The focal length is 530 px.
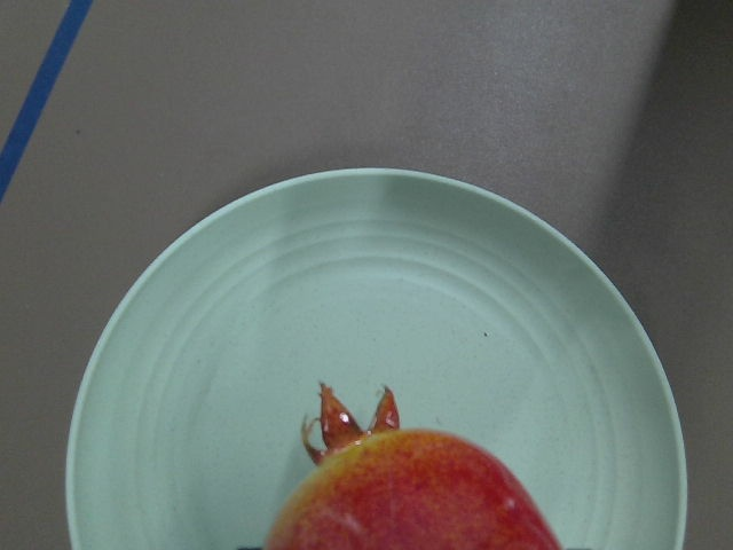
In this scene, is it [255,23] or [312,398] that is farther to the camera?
[255,23]

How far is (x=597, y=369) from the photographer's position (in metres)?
0.206

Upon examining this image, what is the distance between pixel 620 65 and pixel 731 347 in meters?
0.129

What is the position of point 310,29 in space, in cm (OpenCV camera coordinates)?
(-2.5, -11.0, 23.9)

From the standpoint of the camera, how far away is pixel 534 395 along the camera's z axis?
0.701ft

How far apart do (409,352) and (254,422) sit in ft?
0.232

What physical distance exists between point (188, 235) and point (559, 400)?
0.526 ft

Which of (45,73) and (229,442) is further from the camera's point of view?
(45,73)

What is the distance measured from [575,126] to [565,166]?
0.018 m

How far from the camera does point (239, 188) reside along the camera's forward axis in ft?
0.768

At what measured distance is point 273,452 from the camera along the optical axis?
21.9 cm

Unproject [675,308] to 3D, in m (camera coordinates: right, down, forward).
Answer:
(0.129, 0.015, 0.220)

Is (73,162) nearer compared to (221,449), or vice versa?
(221,449)

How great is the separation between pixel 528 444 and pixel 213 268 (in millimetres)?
146

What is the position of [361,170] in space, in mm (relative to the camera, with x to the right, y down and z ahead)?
(-2, -40, 205)

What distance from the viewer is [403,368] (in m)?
0.219

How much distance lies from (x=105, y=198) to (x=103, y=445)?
0.348 ft

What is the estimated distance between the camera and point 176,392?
0.718 feet

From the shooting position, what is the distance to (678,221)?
223 millimetres

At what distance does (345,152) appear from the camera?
0.233 meters

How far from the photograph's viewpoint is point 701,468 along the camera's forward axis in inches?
8.44
